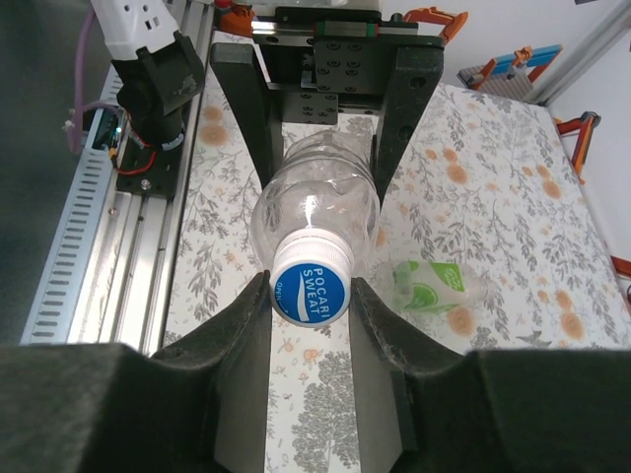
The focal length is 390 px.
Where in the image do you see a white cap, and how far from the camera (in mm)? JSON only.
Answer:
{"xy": [313, 284], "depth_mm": 133}

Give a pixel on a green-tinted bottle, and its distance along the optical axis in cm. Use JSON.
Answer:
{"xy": [429, 286], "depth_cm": 47.3}

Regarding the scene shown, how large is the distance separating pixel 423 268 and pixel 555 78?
65.6 centimetres

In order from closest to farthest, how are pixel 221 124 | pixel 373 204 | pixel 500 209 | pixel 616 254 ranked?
pixel 373 204 < pixel 221 124 < pixel 500 209 < pixel 616 254

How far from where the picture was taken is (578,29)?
0.75m

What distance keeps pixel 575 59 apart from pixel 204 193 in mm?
805

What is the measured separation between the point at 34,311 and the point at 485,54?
883 millimetres

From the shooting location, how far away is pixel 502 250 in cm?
61.2

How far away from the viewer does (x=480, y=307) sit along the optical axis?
55.0cm

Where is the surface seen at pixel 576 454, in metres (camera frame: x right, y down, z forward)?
(0.020, 0.017, 0.029)

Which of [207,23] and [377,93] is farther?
[207,23]

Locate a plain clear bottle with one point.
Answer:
(317, 192)

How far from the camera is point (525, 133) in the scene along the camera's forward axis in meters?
0.78

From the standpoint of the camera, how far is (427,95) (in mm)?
188

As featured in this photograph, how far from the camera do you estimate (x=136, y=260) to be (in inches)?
17.74

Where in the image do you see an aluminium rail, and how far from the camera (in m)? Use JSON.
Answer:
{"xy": [128, 256], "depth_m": 0.450}

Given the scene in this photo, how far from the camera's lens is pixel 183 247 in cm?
47.2

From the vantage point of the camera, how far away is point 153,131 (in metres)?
0.48

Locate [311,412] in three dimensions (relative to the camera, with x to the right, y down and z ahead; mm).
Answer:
(-7, 196, 425)

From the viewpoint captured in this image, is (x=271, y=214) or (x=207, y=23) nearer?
(x=271, y=214)

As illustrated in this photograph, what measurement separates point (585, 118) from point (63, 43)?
952 millimetres
